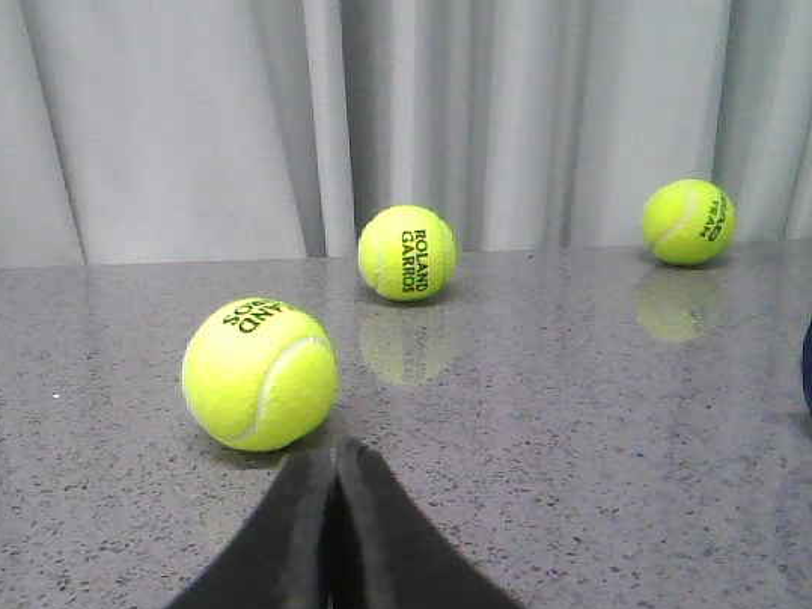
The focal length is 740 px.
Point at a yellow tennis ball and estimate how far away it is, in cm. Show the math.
Pixel: (258, 380)
Edges: (181, 374), (336, 374)
Size in the image = 336 - 181 = 155 px
True size ≈ 6.7 cm
Distance = focal length · true size / size in the image = 740 · 6.7 / 155 = 32.0 cm
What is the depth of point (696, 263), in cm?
57.8
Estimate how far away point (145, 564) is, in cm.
26.6
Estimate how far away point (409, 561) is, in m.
0.082
